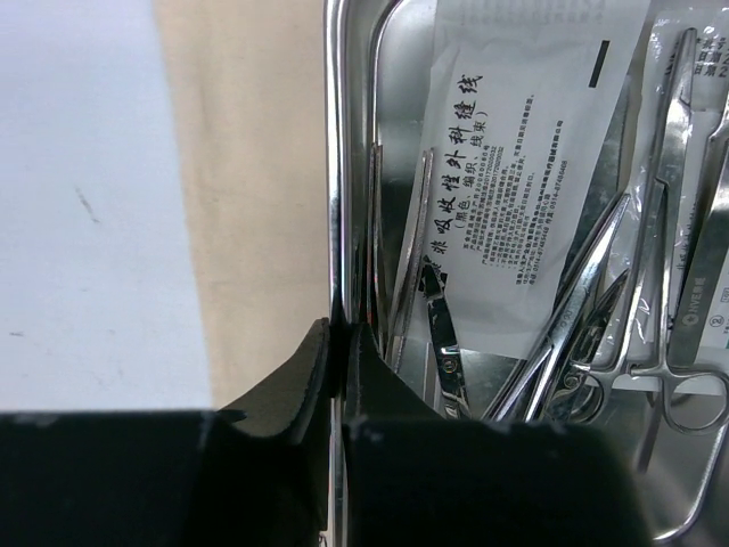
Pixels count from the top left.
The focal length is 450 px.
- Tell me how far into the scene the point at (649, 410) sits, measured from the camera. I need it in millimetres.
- 170 millimetres.
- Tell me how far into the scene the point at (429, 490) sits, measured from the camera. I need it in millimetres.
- 30 millimetres.
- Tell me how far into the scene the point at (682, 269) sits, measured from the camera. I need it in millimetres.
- 152 millimetres.
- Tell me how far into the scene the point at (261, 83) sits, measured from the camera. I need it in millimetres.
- 158 millimetres.
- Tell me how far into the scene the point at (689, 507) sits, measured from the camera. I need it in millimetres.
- 183 millimetres.
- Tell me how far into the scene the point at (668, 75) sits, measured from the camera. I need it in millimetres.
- 135 millimetres.
